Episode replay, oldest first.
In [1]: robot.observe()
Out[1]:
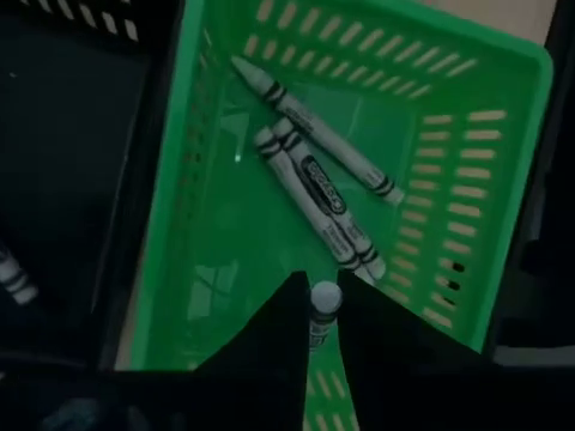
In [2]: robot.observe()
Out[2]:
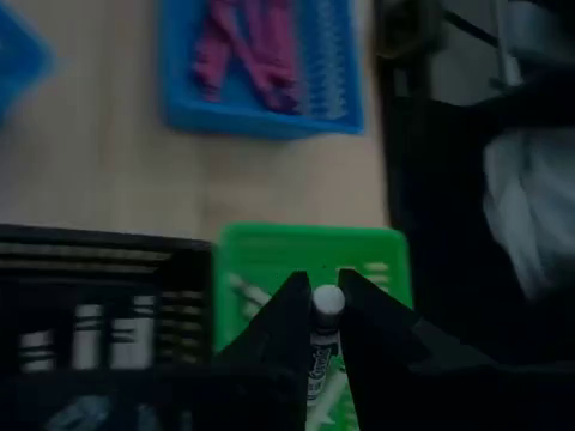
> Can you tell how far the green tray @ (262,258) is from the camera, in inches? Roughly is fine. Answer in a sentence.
It's roughly 9 inches from the lens.
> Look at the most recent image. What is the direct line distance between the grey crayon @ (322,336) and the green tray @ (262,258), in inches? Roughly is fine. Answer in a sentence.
I get 5 inches.
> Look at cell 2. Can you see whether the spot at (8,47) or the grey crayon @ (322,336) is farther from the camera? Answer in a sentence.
That's the spot at (8,47).
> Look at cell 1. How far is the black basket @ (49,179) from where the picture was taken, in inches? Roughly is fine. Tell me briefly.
Looks like 6 inches.
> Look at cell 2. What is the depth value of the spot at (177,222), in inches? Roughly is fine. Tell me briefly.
Around 8 inches.
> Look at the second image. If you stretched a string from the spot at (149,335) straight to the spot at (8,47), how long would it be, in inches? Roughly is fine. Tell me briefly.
Looks like 5 inches.
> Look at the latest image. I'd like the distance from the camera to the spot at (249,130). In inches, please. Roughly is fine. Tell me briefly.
Somewhere near 9 inches.
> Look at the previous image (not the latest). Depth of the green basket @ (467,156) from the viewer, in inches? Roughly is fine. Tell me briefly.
Maybe 6 inches.
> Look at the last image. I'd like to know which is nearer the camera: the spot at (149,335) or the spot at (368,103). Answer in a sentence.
It's the spot at (149,335).
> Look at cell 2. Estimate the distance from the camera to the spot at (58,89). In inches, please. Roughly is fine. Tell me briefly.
8 inches.
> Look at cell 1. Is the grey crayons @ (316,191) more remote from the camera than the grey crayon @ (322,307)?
yes
